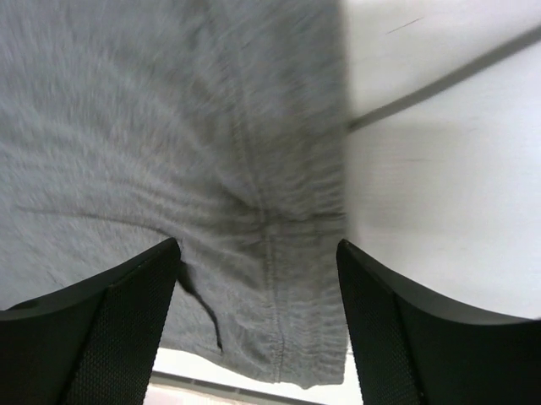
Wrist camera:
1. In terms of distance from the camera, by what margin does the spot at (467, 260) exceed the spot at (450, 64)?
59 mm
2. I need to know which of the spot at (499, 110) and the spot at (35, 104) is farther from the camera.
the spot at (35, 104)
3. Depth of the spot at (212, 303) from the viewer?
257 mm
